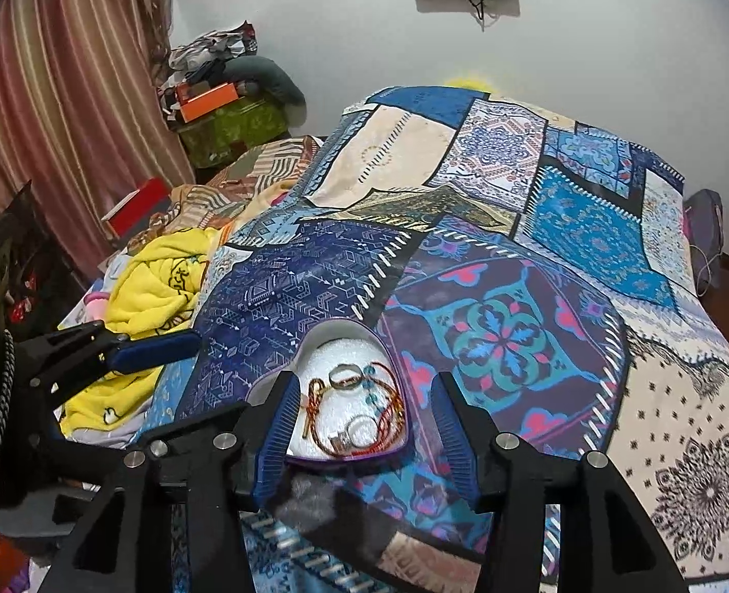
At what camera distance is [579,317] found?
21.1 centimetres

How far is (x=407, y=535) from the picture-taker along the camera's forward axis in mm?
147

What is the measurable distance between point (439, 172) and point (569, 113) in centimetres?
98.5

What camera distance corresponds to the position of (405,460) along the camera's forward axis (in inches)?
7.12

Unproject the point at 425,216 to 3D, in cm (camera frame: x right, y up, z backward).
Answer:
(6.1, 8.1, -31.0)

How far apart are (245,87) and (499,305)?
159.8cm

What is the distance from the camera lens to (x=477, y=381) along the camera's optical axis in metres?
0.199

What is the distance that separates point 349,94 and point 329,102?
133mm

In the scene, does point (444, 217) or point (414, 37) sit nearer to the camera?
point (444, 217)

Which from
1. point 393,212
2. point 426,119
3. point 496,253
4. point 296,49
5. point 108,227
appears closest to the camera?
point 496,253

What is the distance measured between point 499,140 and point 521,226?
287mm

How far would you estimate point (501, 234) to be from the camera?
29.8 centimetres

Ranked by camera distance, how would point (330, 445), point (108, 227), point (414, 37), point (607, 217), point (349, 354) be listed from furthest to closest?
point (414, 37)
point (108, 227)
point (607, 217)
point (349, 354)
point (330, 445)

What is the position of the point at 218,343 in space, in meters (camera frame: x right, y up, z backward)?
(-0.134, -0.042, -0.268)

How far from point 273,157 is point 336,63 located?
73.4cm

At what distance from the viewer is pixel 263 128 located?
57.29 inches

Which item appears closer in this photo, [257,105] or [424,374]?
[424,374]

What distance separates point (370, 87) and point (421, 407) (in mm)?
1525

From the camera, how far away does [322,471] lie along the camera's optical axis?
178 mm

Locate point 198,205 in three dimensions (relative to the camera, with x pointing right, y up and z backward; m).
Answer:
(-0.486, 0.269, -0.815)

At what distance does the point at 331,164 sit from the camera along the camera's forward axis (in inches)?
20.40

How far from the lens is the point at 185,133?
4.432 feet

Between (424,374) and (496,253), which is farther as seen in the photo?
(496,253)
